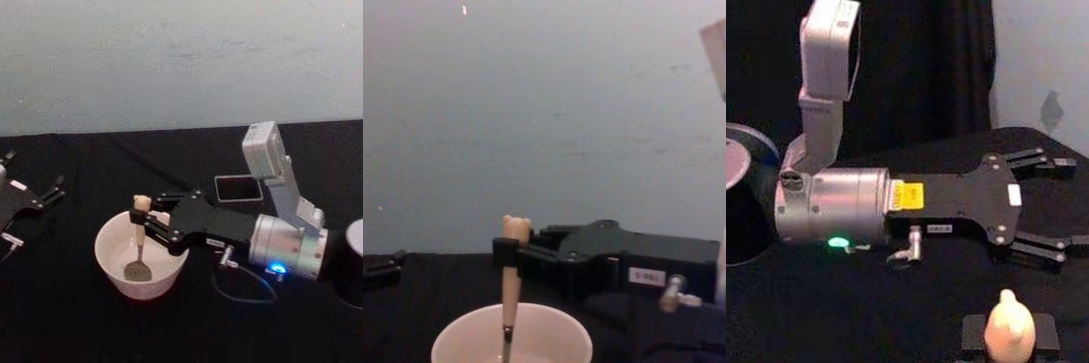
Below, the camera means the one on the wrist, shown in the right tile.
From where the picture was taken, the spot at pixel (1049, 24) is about 0.725 m away.
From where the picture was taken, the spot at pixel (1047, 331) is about 0.142 m away.
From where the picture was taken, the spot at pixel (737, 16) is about 0.844 m away.
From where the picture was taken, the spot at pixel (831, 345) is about 0.422 m away.
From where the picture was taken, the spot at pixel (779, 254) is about 0.562 m away.
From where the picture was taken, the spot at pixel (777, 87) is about 0.904 m away.
